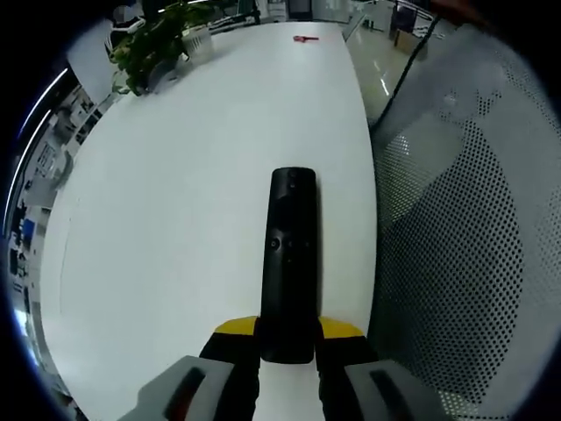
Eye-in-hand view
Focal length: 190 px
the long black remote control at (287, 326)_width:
34 millimetres.
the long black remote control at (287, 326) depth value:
100 millimetres.
